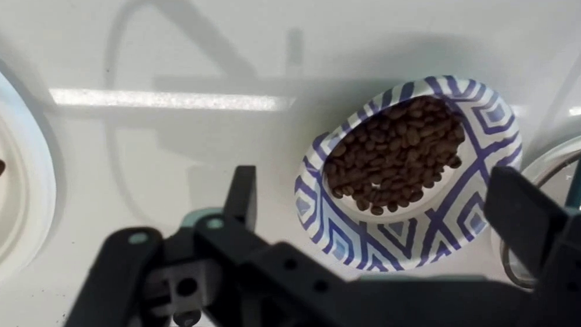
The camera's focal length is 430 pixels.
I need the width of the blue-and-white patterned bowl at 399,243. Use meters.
0.149 meters
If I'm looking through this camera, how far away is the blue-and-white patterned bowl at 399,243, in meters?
0.317 meters
